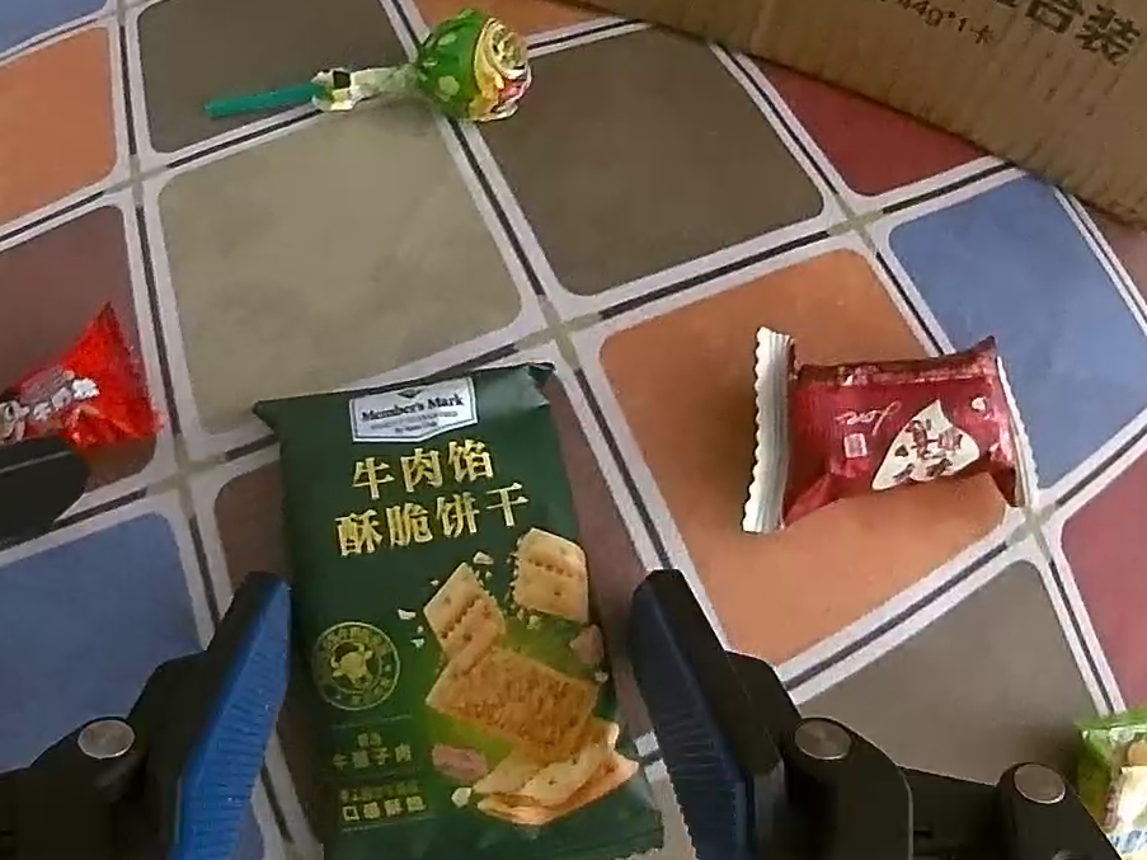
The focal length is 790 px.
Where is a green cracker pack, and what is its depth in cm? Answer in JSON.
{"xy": [475, 760], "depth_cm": 10.3}
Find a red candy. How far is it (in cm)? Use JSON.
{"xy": [87, 399], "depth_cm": 12.9}
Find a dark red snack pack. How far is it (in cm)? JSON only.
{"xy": [856, 427], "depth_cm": 11.7}
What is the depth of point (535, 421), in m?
0.124
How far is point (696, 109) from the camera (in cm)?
17.1
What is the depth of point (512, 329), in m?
0.147
